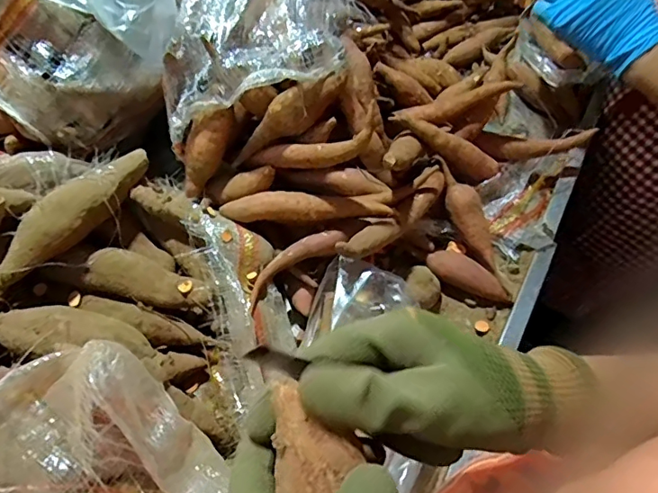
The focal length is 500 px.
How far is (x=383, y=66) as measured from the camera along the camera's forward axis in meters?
0.604

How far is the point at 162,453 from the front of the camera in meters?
0.399

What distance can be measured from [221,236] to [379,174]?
0.185m

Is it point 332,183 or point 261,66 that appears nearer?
point 261,66

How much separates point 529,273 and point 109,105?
19.40 inches

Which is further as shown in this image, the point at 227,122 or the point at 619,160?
the point at 619,160

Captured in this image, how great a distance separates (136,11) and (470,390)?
1.577ft

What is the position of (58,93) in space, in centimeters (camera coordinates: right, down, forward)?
(-27.1, -15.4, 48.9)

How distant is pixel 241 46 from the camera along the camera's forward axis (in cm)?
49.6

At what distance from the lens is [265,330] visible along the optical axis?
0.522 m

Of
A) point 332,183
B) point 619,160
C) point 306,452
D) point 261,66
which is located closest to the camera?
point 306,452

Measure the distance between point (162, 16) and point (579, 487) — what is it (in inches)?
19.76

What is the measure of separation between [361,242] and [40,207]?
1.039ft

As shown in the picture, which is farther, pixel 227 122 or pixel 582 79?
pixel 582 79

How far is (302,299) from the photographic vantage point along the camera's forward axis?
0.546 metres

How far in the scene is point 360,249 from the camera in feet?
1.551

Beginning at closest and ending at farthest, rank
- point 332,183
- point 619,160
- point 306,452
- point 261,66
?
point 306,452, point 261,66, point 332,183, point 619,160

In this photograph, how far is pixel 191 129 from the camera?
1.717ft

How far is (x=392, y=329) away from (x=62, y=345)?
31.7 cm

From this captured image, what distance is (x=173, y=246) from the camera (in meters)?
0.560

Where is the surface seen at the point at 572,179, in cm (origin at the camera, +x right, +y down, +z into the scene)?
(28.8, -8.0, 62.2)

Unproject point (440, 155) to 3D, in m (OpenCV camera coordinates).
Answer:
(0.122, -0.101, 0.566)

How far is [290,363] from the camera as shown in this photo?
10.05 inches
